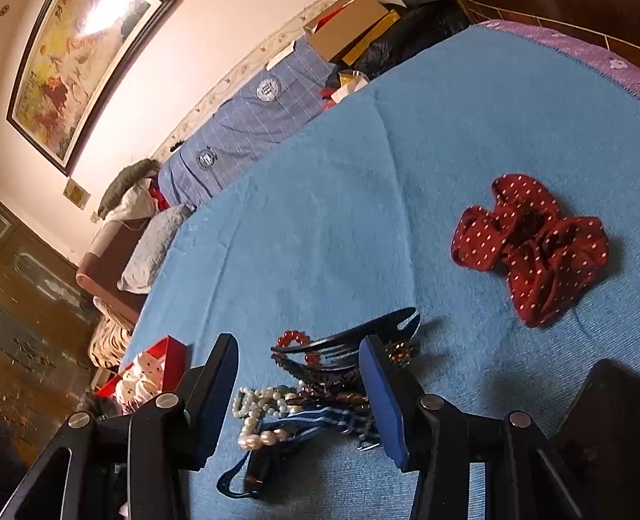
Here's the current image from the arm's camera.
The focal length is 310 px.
Depth of point <306, 505> from the viewer, in millimeters?
153 millimeters
Can you tell how far point <536, 93> is from the camera, in millimeters?
226 millimeters
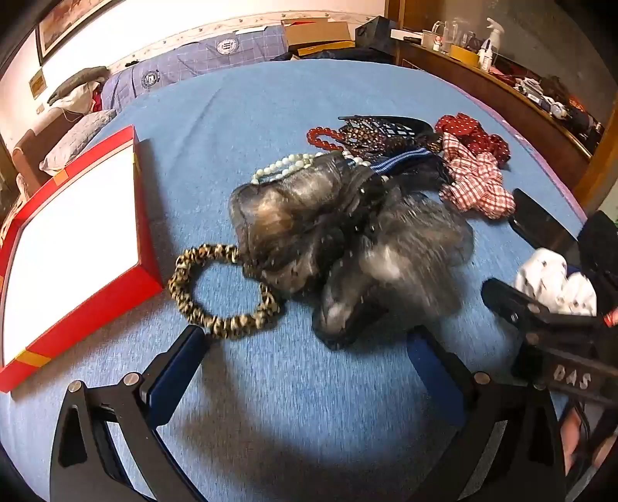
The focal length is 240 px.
Depth of point <491, 303> from the viewer, in millimeters?
107 millimeters
Can you tell how far point <423, 211> is from the camera, in millimeters?
83 millimeters
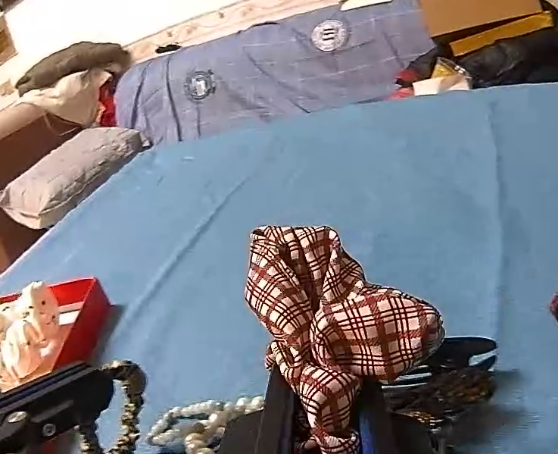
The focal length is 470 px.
Depth of point <503, 31> from the viewer, in millimeters?
1107 millimeters
Can you tell how far point <203, 54> is from the camera, in millimeters?
1881 millimeters
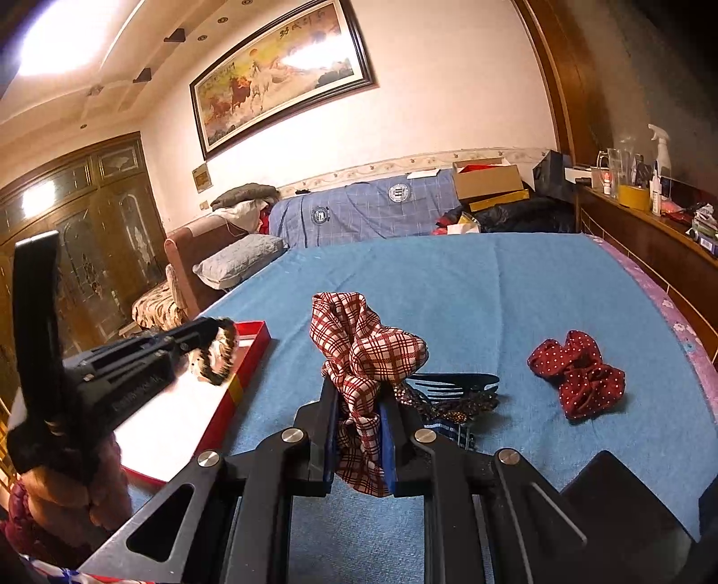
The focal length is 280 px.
Depth of point <158, 123> from the viewer, in millimeters?
2262 millimeters
Can you tell how far point <510, 136> is from the camera, in millimeters?
1303 millimeters
